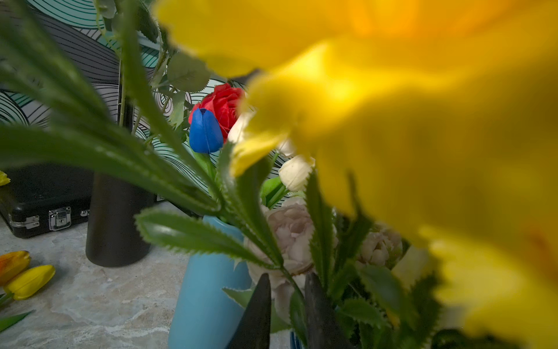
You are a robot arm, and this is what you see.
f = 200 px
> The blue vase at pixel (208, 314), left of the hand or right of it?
left
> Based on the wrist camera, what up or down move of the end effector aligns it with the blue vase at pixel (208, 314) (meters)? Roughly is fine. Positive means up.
-0.17
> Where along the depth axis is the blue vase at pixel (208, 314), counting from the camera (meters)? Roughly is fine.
0.24
